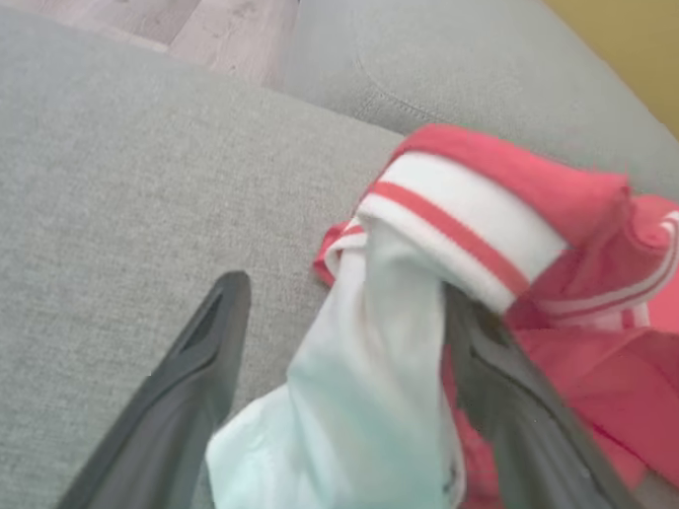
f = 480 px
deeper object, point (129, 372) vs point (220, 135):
Point (220, 135).
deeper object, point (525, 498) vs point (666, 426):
Point (666, 426).
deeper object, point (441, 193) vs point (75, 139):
Point (75, 139).
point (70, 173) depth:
0.183 metres.
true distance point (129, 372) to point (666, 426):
0.176 metres.
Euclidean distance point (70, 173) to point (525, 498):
0.185 metres.
